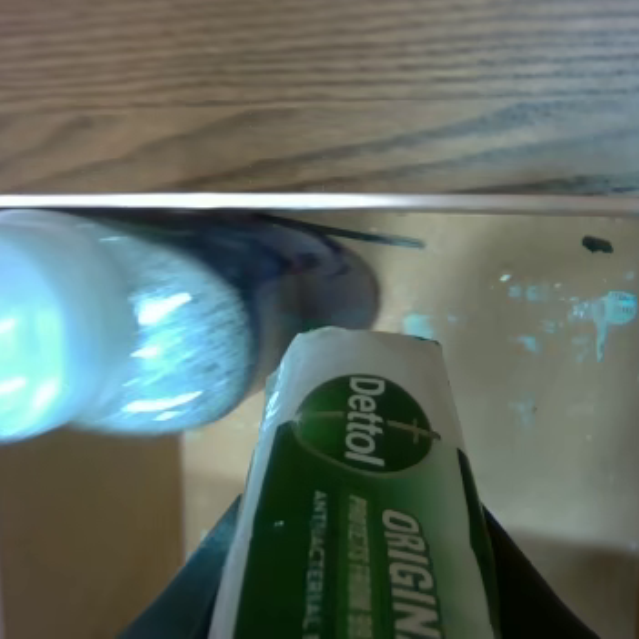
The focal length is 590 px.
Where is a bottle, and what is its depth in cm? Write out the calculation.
Position in the image: (91, 321)
Edge pixels: (65, 213), (80, 424)
Span in pixels = sqrt((80 - 65)**2 + (424 - 213)**2) = 212 px
Physical span ~ 4.3 cm
Depth = focal length * physical span / span in pixels = 590 * 4.3 / 212 = 12.0 cm
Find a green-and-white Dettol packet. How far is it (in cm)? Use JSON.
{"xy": [357, 559], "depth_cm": 6.1}
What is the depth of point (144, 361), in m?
0.120
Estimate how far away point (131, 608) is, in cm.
22.8
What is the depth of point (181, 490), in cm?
25.5
